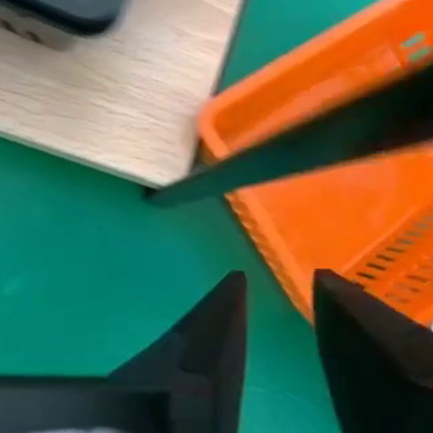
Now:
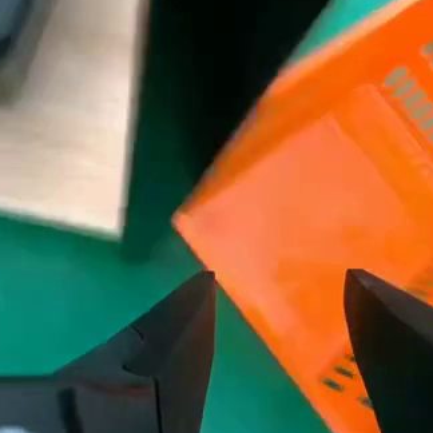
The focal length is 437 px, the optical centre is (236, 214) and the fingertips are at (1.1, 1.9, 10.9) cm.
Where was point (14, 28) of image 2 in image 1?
[119, 3]
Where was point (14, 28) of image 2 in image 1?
[119, 3]
